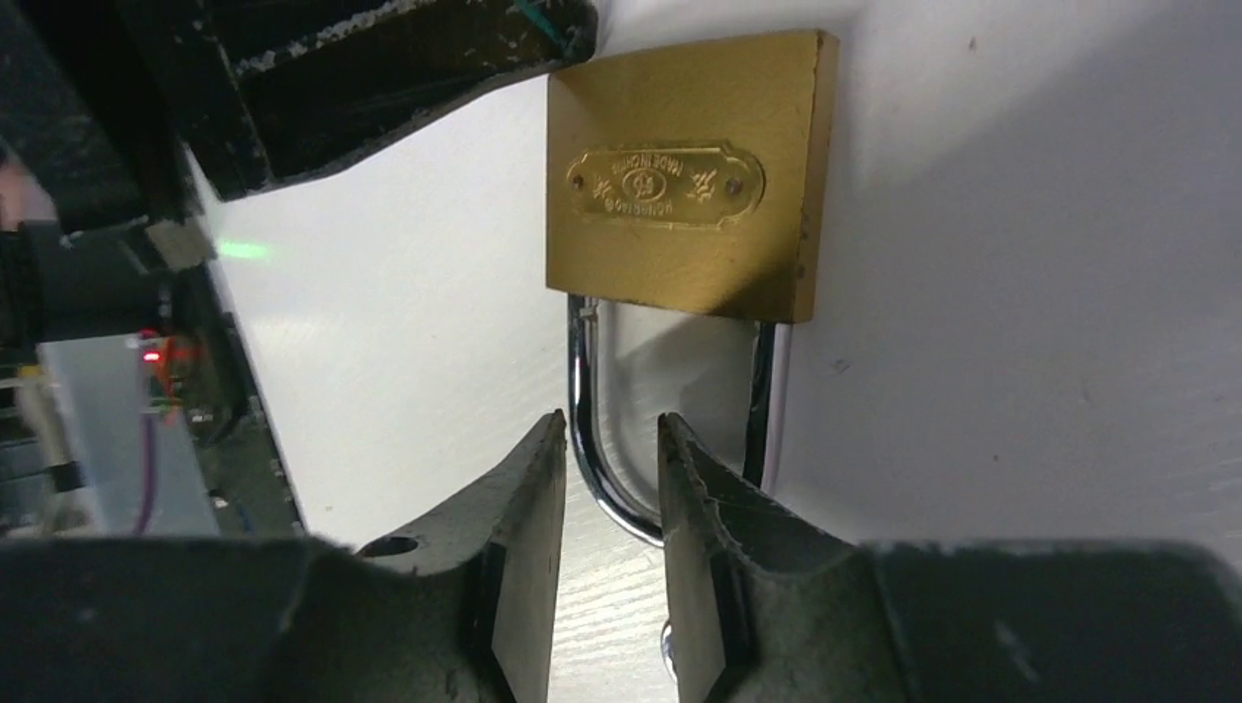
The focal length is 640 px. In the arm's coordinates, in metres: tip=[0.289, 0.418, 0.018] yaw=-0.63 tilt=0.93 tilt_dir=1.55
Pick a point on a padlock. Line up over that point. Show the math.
Padlock: pixel (692, 123)
Spot straight below the gripper: (640, 414)
Offset right in the picture: about 0.024 m
Offset up in the picture: about 0.064 m
Picture right, in the arm's axes = (cos(yaw), sin(yaw)) = (cos(-0.63), sin(-0.63)) = (0.808, -0.589)
Picture up, in the arm's axes = (-sin(yaw), cos(yaw)) = (0.589, 0.808)
Move = offset right * picture right + offset up * picture up = 0.024 * (0.808, -0.589) + 0.064 * (0.589, 0.808) = (0.057, 0.038) m
Goal = tip + move = (0.289, 0.418) + (0.057, 0.038) = (0.346, 0.456) m
Distance to move = sqrt(0.057^2 + 0.038^2) = 0.069 m
Already lined up (within 0.02 m)? 0.069 >= 0.02, so no
